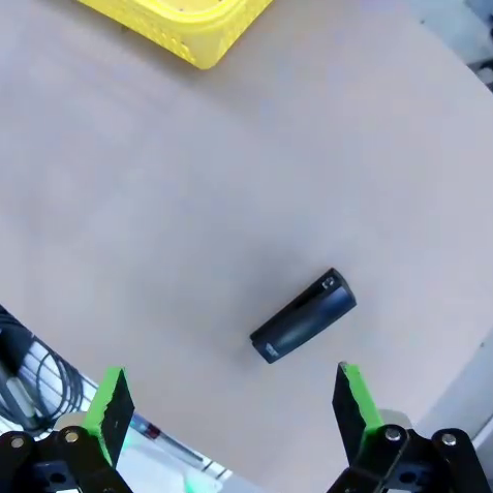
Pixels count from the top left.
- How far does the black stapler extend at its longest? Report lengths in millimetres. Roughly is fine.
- 113 mm.
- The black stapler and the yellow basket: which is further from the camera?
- The black stapler.
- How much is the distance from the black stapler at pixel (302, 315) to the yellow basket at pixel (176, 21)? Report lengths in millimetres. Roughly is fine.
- 278 mm.
